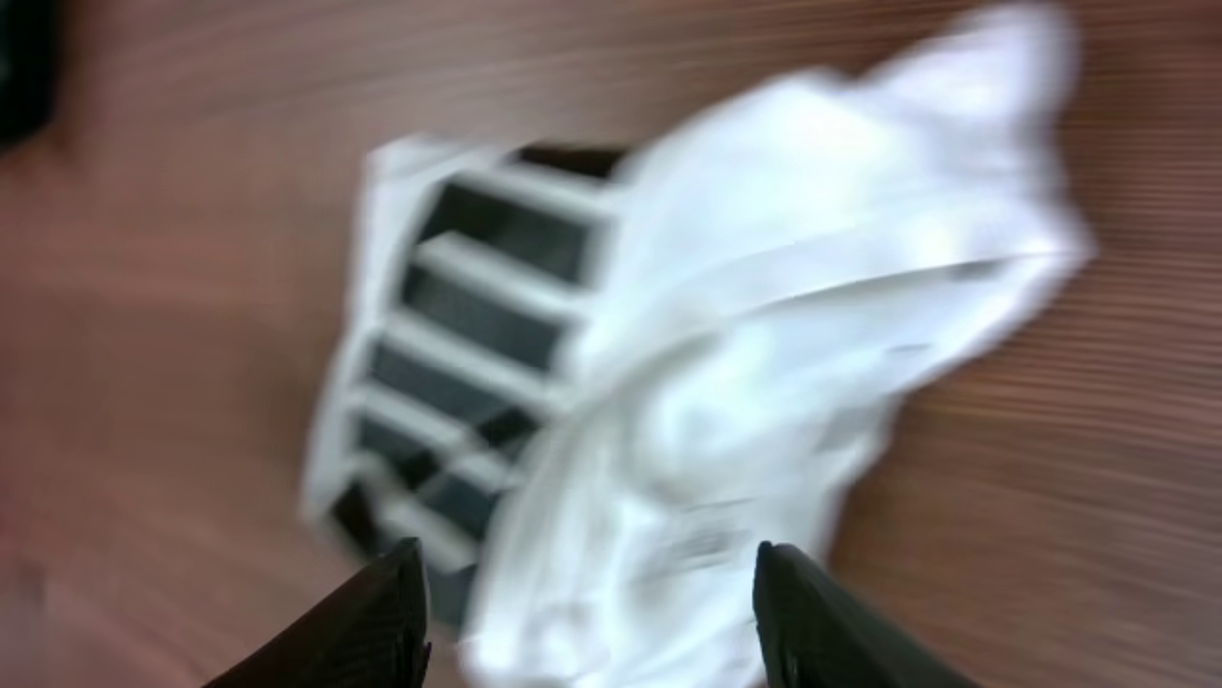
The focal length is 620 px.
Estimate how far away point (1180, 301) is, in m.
0.156
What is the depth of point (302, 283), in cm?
29.7
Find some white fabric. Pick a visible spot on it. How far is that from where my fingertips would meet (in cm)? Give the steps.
Where the fingertips would meet: pixel (603, 570), depth: about 9.5 cm
White fabric: pixel (846, 237), depth: about 16.7 cm
Ahead = object depth - fingertip depth = 16.7 - 9.5 = 7.2 cm
Right of the fingertips: about 6.5 cm
Down from the fingertips: about -6.3 cm
Distance = sqrt(ahead^2 + right^2 + down^2) = sqrt(7.2^2 + 6.5^2 + (-6.3)^2) = 11.6 cm
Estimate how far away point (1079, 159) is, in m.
0.160
